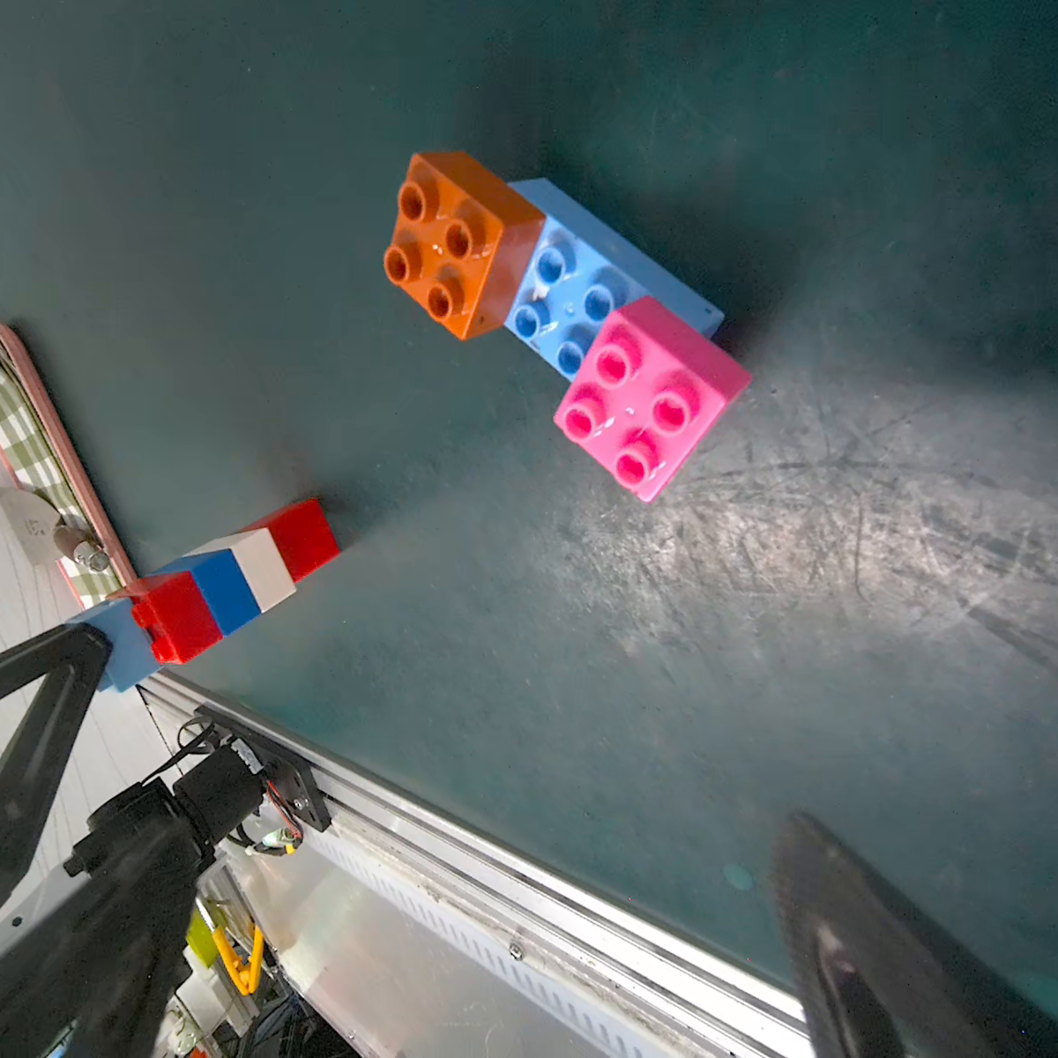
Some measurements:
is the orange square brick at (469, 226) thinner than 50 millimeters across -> yep
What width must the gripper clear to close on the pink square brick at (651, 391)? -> 30 millimeters
